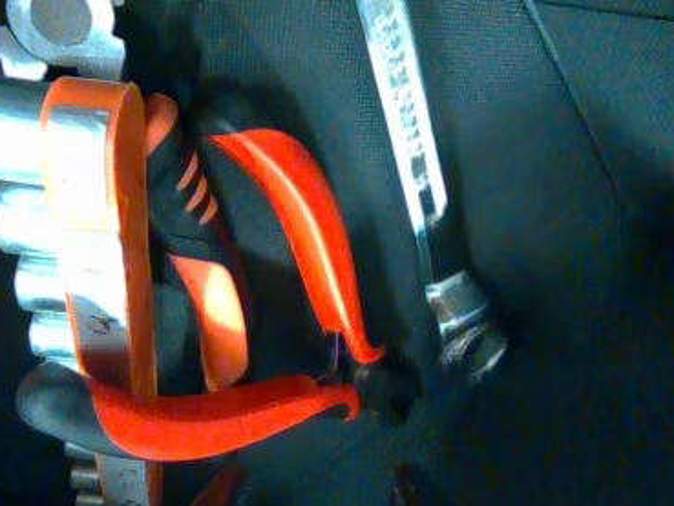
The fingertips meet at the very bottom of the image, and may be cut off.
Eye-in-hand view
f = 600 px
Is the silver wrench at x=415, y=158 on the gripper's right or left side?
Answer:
With respect to the fingers, the silver wrench at x=415, y=158 is located on the right.
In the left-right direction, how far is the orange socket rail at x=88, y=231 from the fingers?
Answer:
Seen from the wrist camera, the orange socket rail at x=88, y=231 is offset from the fingertips by 3.7 centimetres to the left.
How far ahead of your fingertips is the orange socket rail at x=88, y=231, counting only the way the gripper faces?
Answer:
For the fingertips to be even with the orange socket rail at x=88, y=231, the arm must advance 1.9 centimetres.
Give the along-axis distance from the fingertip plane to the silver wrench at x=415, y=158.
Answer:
To be level with the silver wrench at x=415, y=158, the gripper must still advance 6.8 centimetres.
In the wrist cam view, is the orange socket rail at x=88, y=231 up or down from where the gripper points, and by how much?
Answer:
Measured in the wrist cam image, the orange socket rail at x=88, y=231's vertical distance from the end effector's aim line is 3.8 centimetres up.
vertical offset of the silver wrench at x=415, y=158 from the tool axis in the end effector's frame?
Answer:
For the arm to point straight at the silver wrench at x=415, y=158, its up/down shift in the gripper frame is 3.8 centimetres up.
